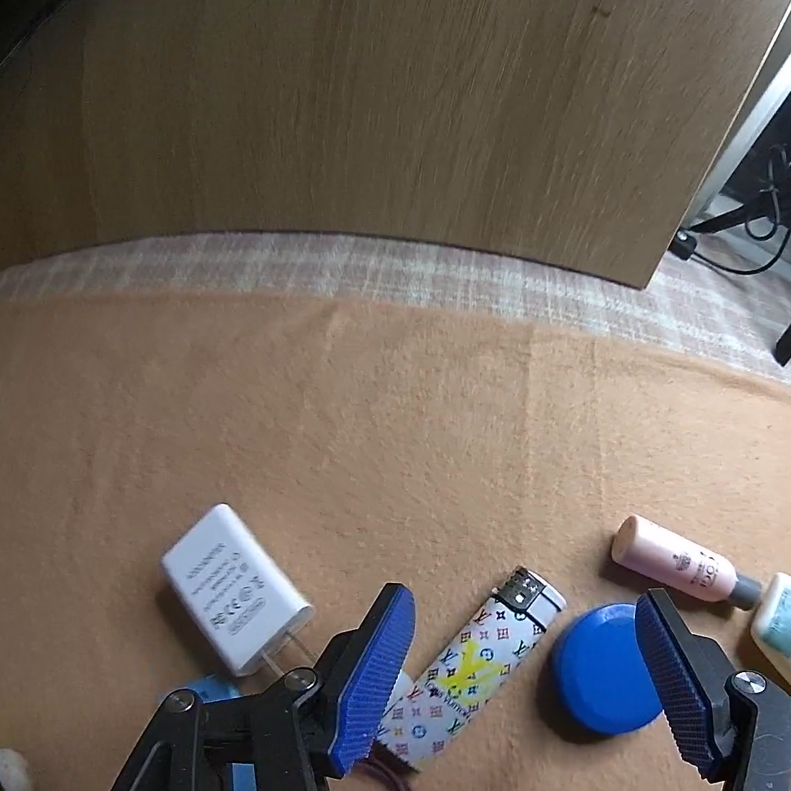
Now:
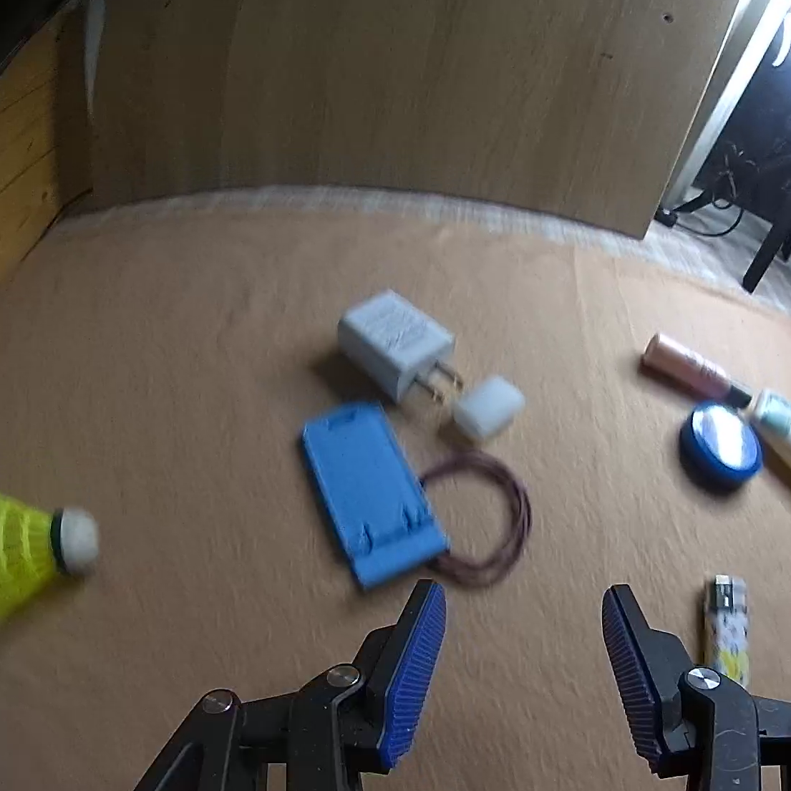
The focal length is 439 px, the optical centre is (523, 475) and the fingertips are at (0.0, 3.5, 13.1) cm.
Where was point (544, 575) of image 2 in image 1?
out of view
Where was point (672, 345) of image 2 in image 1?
[657, 540]
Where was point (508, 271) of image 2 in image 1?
[422, 395]
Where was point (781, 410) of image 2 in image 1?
out of view
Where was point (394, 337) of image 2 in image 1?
[224, 605]
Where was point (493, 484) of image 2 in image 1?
[378, 786]
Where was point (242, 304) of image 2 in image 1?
[85, 475]
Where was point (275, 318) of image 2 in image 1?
[115, 506]
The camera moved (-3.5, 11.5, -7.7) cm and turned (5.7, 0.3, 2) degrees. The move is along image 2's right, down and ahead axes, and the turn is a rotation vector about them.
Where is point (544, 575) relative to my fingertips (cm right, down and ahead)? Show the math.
In image 1: out of view, so can't triangulate
Depth: about 16.9 cm
Right of the camera: about 0.9 cm
Down from the camera: about 4.0 cm
From the fingertips = (right, down, depth) - fingertips = (0.9, 4.0, 16.9) - (0.0, 3.5, 13.1) = (0.9, 0.5, 3.8) cm
Would closing now pinch that exact spot? no
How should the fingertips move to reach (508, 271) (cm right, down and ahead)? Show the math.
In image 1: (422, 395)
Lens distortion: too large to triangulate
Depth: about 25.7 cm
Right of the camera: about -0.9 cm
Down from the camera: about -12.9 cm
From the fingertips = (right, down, depth) - fingertips = (-0.9, -12.9, 25.7) - (0.0, 3.5, 13.1) = (-0.9, -16.4, 12.6) cm
Would closing now pinch that exact spot? no
